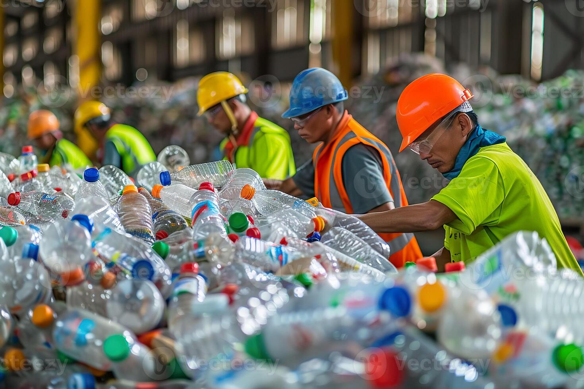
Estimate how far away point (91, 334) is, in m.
1.57
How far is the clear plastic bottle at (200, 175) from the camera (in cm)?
316.0
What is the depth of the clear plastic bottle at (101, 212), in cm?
225.0
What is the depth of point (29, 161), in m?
4.09
